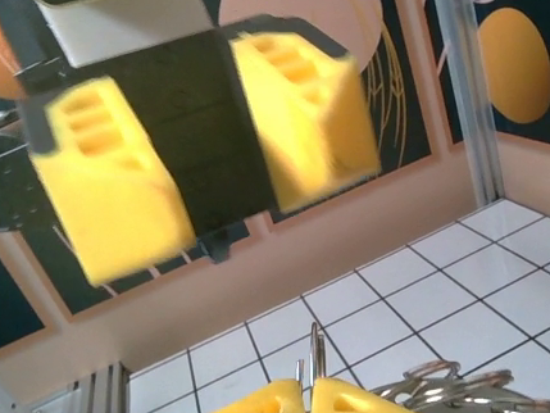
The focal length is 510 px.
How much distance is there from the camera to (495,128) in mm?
863

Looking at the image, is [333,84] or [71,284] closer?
[333,84]

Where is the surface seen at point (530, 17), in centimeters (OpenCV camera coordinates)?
(35.3, -26.1, 68.7)

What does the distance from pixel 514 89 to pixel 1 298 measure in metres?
0.845

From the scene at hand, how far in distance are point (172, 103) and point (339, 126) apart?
0.076m

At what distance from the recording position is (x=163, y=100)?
0.568ft

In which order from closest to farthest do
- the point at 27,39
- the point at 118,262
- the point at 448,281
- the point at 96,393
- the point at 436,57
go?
the point at 118,262, the point at 27,39, the point at 448,281, the point at 96,393, the point at 436,57

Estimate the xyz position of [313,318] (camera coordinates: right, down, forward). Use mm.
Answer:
(58, 169, 758)

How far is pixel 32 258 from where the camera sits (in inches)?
29.97

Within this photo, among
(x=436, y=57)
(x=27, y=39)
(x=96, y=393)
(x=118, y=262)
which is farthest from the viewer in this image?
(x=436, y=57)

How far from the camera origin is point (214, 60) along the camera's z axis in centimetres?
17.6

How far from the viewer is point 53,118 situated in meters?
0.133

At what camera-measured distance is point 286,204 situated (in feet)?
0.542

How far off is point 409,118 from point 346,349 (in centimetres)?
41.0

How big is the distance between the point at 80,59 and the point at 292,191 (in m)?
0.088

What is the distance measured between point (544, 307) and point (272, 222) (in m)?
0.422

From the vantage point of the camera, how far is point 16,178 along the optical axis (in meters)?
0.263

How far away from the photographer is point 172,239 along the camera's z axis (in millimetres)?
108

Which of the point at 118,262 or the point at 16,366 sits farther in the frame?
the point at 16,366

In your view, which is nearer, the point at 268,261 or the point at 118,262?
the point at 118,262

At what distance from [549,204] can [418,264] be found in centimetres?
23.6

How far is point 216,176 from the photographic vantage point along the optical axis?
18.4 cm

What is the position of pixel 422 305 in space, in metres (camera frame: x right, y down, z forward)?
(0.208, 0.140, 0.699)
